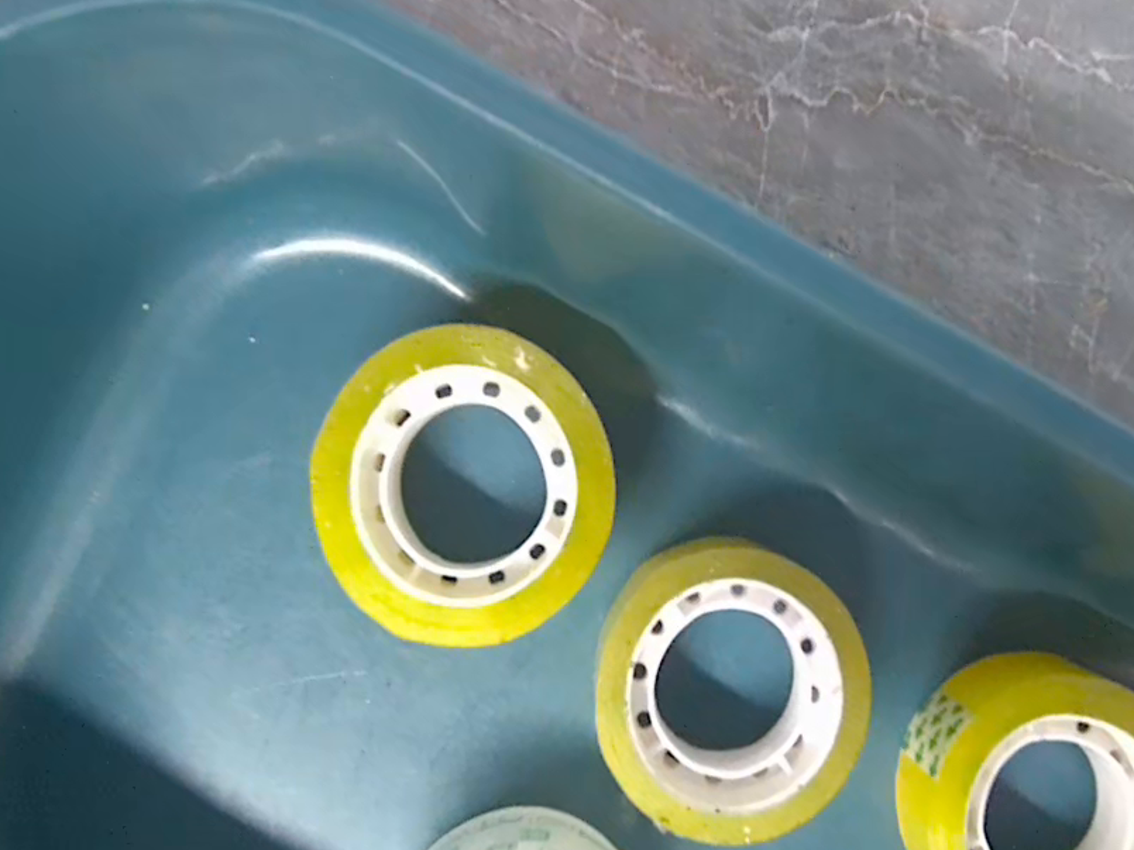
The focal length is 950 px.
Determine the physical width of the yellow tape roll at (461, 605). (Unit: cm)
I'd say 4.7 centimetres.
